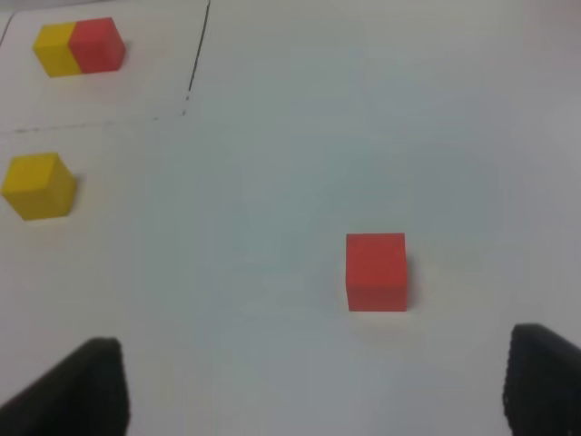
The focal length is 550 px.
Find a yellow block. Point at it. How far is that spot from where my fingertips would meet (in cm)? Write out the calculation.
Where the fingertips would meet: at (303, 356), depth ~ 12.0 cm
Yellow block: at (39, 186), depth ~ 45.2 cm
Ahead = object depth - fingertip depth = 45.2 - 12.0 = 33.2 cm
Right of the fingertips ~ -20.7 cm
Down from the fingertips ~ -5.6 cm
Distance = sqrt(ahead**2 + right**2 + down**2) = sqrt(33.2**2 + (-20.7)**2 + (-5.6)**2) = 39.5 cm
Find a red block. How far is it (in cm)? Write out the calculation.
Pixel: (376, 277)
Edges: (376, 233), (376, 311)
Apparent span = 311 - 233 = 78 px
Actual span ~ 5.3 cm
Distance from the camera = focal length * actual span / apparent span = 550 * 5.3 / 78 = 37.4 cm
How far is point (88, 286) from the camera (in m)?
0.430
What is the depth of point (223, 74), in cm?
57.5
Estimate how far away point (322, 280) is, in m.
0.410
